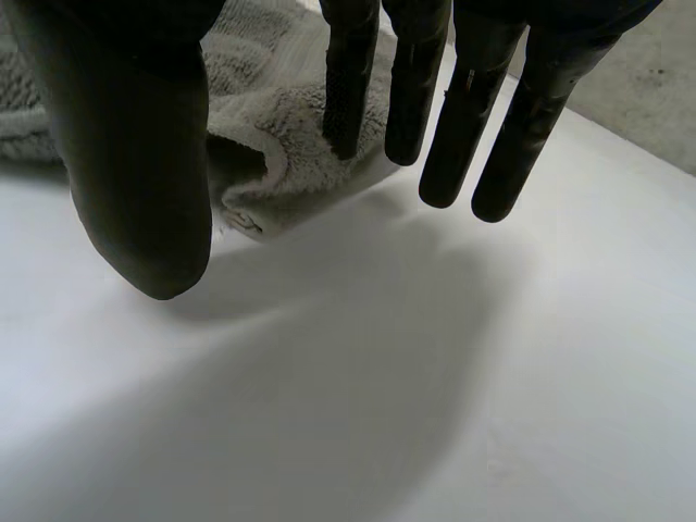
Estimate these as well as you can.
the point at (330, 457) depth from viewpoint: 21 cm.
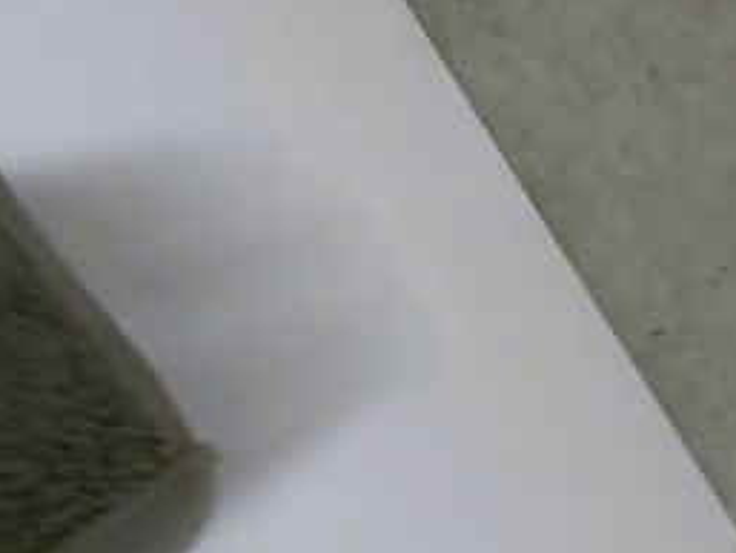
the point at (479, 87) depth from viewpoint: 56 cm.
